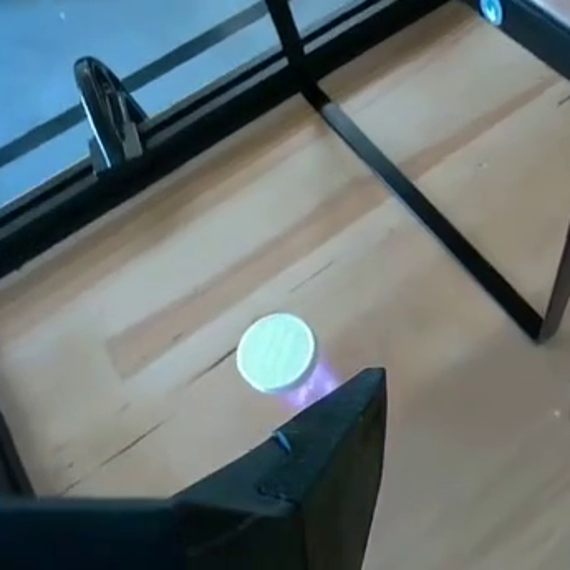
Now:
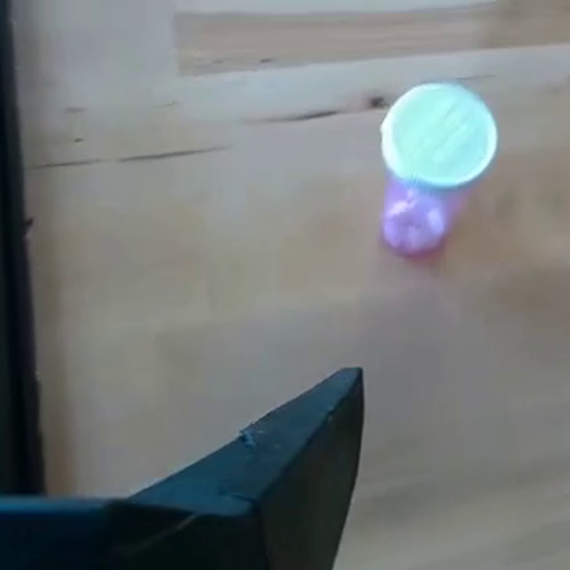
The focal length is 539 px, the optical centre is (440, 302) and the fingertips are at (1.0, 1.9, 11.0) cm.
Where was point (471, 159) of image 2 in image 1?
[301, 354]
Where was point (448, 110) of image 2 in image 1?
[272, 334]
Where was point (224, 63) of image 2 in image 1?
[148, 357]
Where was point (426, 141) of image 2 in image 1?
[267, 362]
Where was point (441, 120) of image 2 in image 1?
[270, 343]
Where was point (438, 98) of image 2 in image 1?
[263, 330]
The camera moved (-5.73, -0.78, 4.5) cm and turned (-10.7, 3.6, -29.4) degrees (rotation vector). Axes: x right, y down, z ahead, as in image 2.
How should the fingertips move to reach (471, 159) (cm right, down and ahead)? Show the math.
Match in image 1: (301, 354)
Lens distortion: small
Without the rotation = (301, 354) rotated by (10.7, -3.6, 29.4) degrees = (282, 171)
Shift in x = 282 - 471 = -189 px
Pixels from centre = 282 - 440 = -158 px
Depth = (focal length * move right - pixels from centre * move ahead) / shift = (539 * (-5.73) - (-158) * 4.5) / (-189) = (-3088.47 - (-711)) / (-189) = -2377.47 / (-189) = 12.6 cm
Right of the camera = (x - centre x) * depth / focal length = (471 - 440) * 12.6 / 539 = 0.7 cm
Down from the camera = (y - centre y) * depth / focal length = (159 - 302) * 12.6 / 539 = -3.3 cm
Offset = (right, down, depth) - fingertips = (0.7, -3.3, 12.6) - (1.0, 1.9, 11.0) = (-0.3, -5.2, 1.6) cm
Between the fingers? no
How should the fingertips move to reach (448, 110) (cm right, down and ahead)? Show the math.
Match in image 1: (272, 334)
Lens distortion: small
Without the rotation = (272, 334) rotated by (10.7, -3.6, 29.4) degrees = (264, 137)
Shift in x = 264 - 448 = -184 px
Pixels from centre = 264 - 440 = -176 px
Depth = (focal length * move right - pixels from centre * move ahead) / shift = (539 * (-5.73) - (-176) * 4.5) / (-184) = (-3088.47 - (-792)) / (-184) = -2296.47 / (-184) = 12.5 cm
Right of the camera = (x - centre x) * depth / focal length = (448 - 440) * 12.5 / 539 = 0.2 cm
Down from the camera = (y - centre y) * depth / focal length = (110 - 302) * 12.5 / 539 = -4.5 cm
Offset = (right, down, depth) - fingertips = (0.2, -4.5, 12.5) - (1.0, 1.9, 11.0) = (-0.8, -6.4, 1.5) cm
Between the fingers? no
